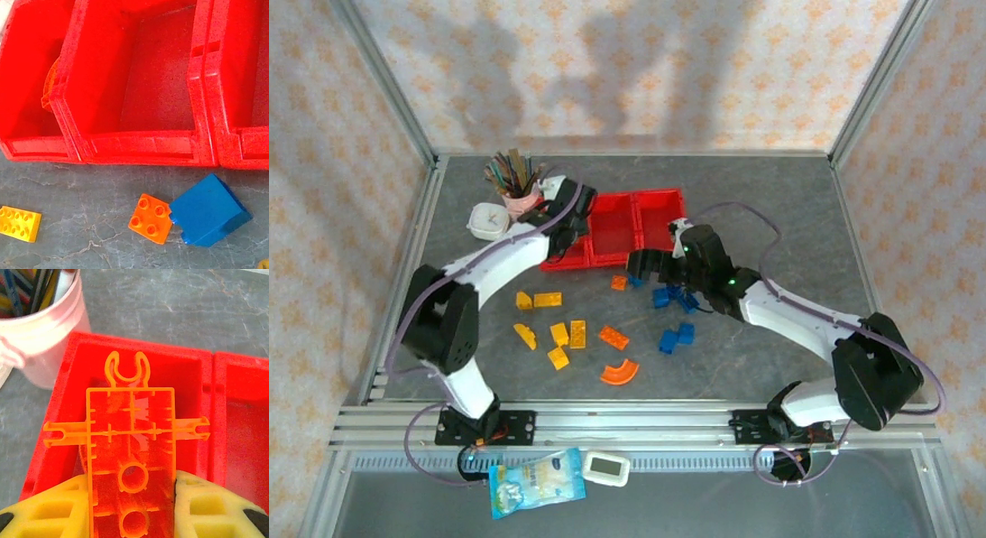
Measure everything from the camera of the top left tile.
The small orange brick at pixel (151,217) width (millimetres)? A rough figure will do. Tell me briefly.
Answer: Maybe 33 mm.
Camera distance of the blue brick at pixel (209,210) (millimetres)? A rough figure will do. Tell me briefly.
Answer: I'd say 190 mm.
